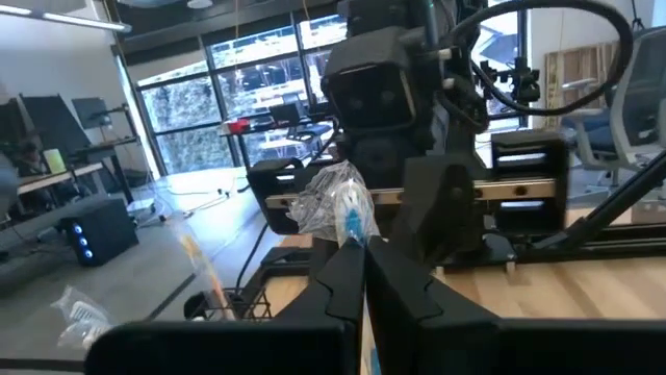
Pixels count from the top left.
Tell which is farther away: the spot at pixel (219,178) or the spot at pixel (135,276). The spot at pixel (219,178)
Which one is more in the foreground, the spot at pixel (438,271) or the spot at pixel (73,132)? The spot at pixel (438,271)
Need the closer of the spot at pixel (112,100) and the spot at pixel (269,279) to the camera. The spot at pixel (269,279)
